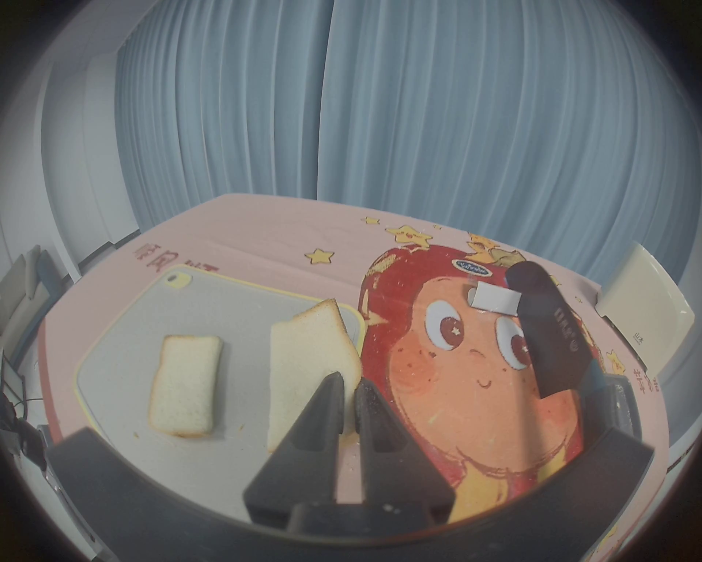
Input: quick check: the surface at (267,172) or the surface at (208,280) closer to cam?
Output: the surface at (208,280)
Input: In this image, which is closer: the white tag seen at (497,299) or the surface at (295,149)?
Output: the white tag seen at (497,299)
Input: Checking: how far is the white tag seen at (497,299) from the surface at (223,371)?
Output: roughly 26.4 centimetres
Input: Which is more close to camera, the surface at (485,185) or the surface at (304,288)?
Output: the surface at (304,288)
Input: From where this photo was taken, how far away is the surface at (353,310)?
Output: roughly 17.0 centimetres
